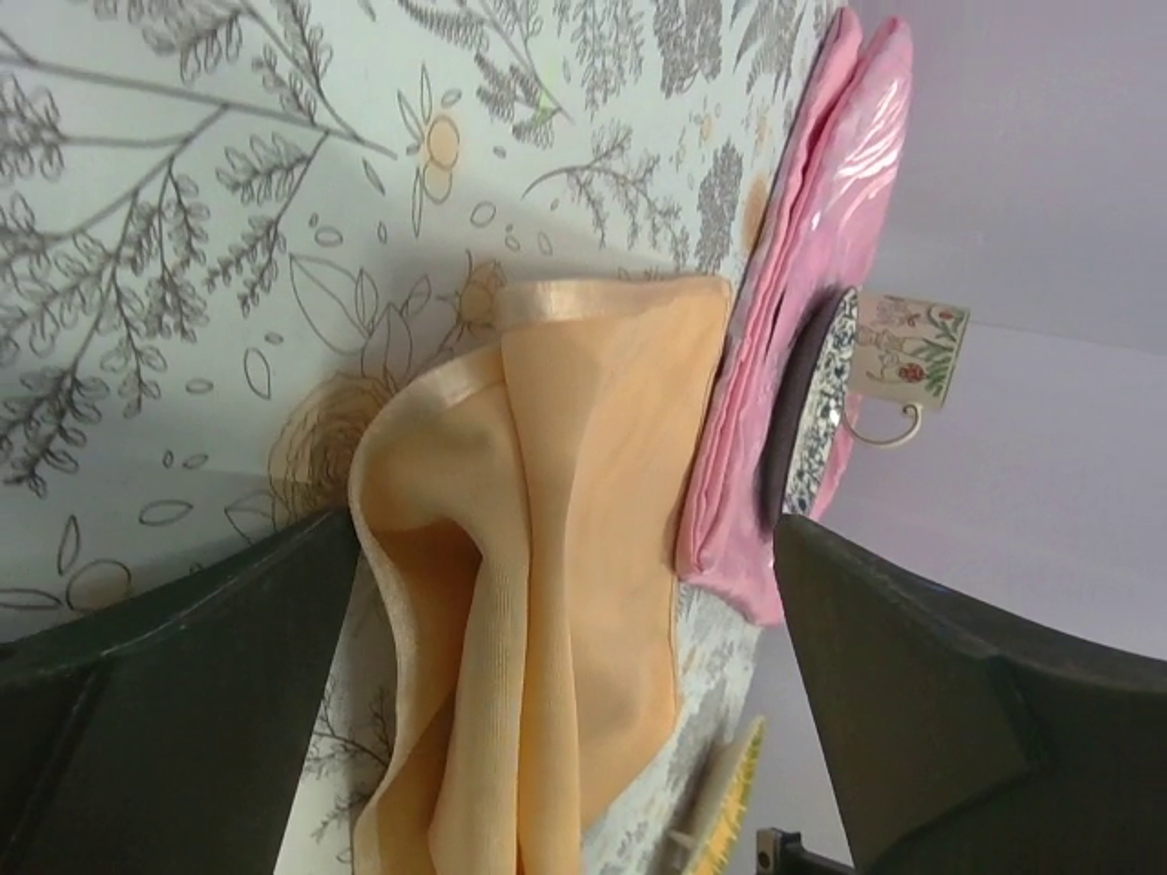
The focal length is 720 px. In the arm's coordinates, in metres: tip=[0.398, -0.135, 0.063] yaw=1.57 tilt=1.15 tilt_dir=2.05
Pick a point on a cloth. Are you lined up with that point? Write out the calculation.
Cloth: at (516, 487)
Going straight down, the gripper lands at: (552, 527)
Gap right in the picture ~ -0.003 m
Gap up in the picture ~ 0.009 m
Picture right, in the arm's axes = (cos(yaw), sin(yaw)) = (cos(1.57), sin(1.57)) = (0.001, 1.000)
Picture up, in the arm's axes = (-sin(yaw), cos(yaw)) = (-1.000, 0.001)
Move = gap right * picture right + gap up * picture up = -0.003 * (0.001, 1.000) + 0.009 * (-1.000, 0.001) = (-0.009, -0.003) m
Goal = tip + move = (0.398, -0.135) + (-0.009, -0.003) = (0.389, -0.138) m
Length of the move = sqrt((-0.009)**2 + (-0.003)**2) = 0.009 m
Lined up (within 0.02 m)? 0.009 < 0.02, so yes
